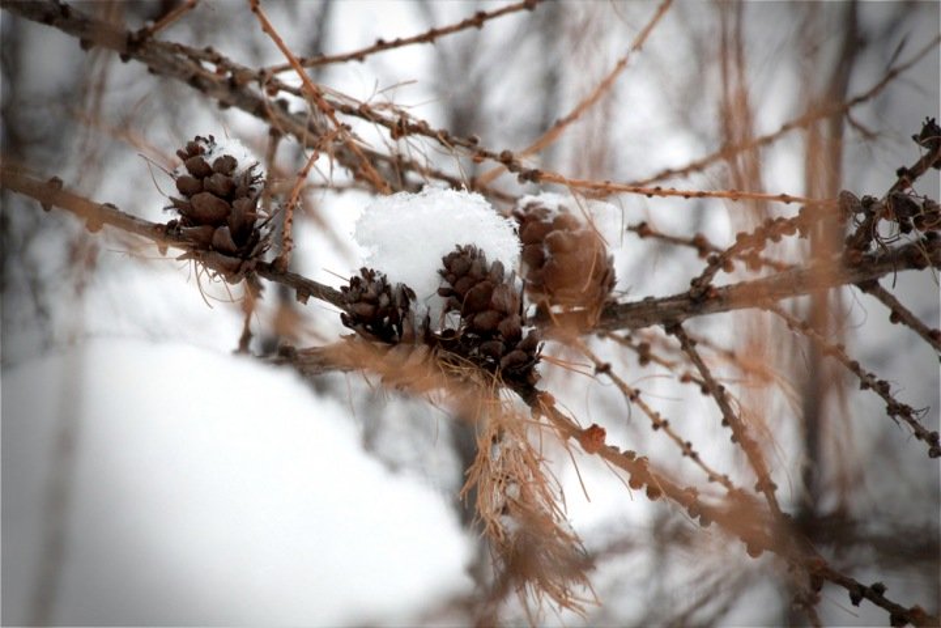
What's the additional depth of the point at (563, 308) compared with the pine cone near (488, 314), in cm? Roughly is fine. 6 cm
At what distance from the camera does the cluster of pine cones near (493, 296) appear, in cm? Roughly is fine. 21 cm
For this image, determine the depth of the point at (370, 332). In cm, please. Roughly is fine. 21 cm
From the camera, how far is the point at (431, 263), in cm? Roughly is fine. 22 cm
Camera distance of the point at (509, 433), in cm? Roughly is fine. 22 cm
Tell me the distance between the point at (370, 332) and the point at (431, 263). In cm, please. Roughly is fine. 2 cm
